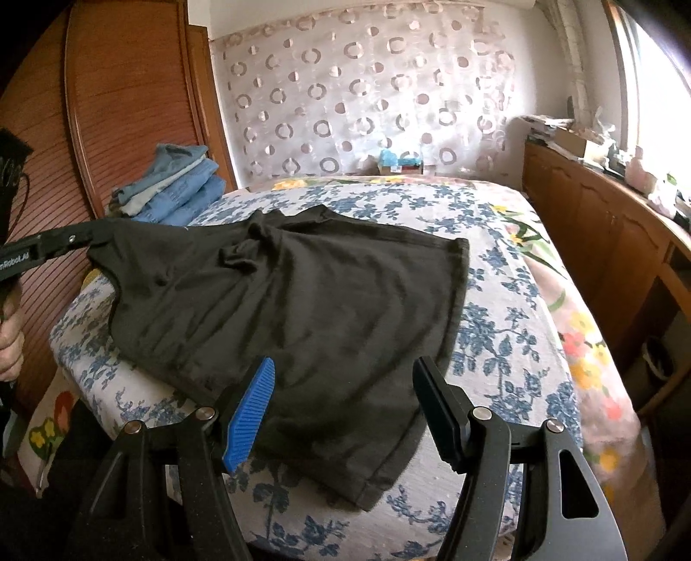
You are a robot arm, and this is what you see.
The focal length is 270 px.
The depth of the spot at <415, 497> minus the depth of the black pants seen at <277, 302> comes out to -0.094 metres.
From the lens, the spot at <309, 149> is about 1.980 metres away.
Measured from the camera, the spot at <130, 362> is 0.185 metres away.
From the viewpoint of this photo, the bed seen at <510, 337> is 0.169 metres away.
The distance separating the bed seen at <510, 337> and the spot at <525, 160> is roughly 2.203 metres.
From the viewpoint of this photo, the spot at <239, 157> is 2.113 metres away.
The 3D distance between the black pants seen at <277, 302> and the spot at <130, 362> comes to 0.146 metres.
